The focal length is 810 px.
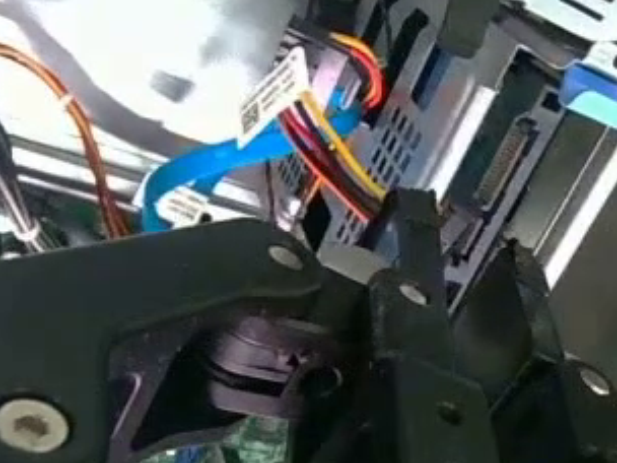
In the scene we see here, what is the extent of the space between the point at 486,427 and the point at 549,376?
0.126ft

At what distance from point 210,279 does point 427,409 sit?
3.1 centimetres

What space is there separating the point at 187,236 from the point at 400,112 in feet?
0.445

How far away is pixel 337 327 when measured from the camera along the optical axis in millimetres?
116

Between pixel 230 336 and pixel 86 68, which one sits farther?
pixel 86 68

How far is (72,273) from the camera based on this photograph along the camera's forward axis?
90 mm

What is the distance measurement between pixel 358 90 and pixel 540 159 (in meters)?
0.069

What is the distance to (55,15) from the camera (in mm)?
304

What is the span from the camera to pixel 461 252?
0.663 feet

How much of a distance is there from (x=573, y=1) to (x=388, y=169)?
0.265ft

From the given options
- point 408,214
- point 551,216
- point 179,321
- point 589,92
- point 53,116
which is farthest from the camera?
point 53,116

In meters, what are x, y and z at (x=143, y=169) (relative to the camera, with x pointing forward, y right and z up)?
(0.339, -0.066, 0.024)

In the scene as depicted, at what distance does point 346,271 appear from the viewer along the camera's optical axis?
0.123 m

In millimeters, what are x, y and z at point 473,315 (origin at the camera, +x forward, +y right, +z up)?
(146, 31, -16)

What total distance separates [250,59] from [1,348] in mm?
260

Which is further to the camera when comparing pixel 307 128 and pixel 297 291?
pixel 307 128

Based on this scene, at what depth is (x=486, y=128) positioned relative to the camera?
0.195 m

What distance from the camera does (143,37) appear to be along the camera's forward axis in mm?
313

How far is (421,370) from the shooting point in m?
0.094

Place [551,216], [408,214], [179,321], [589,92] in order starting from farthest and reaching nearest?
[551,216] → [589,92] → [408,214] → [179,321]

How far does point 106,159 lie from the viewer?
1.098ft

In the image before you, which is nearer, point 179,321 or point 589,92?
point 179,321

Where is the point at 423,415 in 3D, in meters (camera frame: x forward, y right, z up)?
(0.086, 0.013, -0.020)
